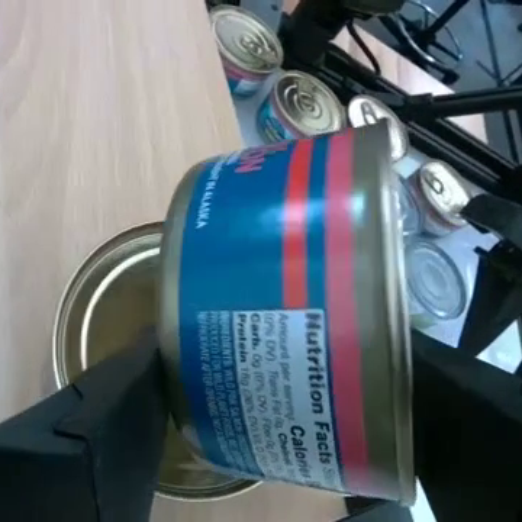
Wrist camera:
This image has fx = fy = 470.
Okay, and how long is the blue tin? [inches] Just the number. 2.6
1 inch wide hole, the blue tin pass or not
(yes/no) No
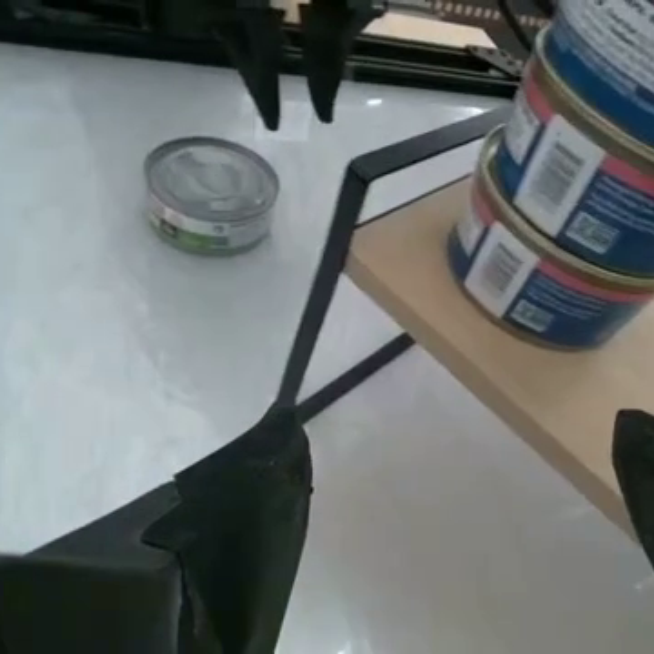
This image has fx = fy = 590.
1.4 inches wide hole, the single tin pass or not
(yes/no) No
